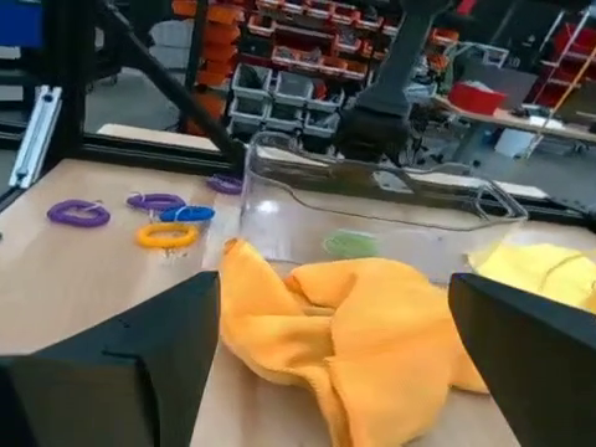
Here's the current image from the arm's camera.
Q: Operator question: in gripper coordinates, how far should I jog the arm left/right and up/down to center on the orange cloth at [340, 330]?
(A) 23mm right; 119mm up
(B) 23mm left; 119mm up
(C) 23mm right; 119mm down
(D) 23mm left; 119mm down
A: C
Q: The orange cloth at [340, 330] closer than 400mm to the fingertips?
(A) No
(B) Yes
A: B
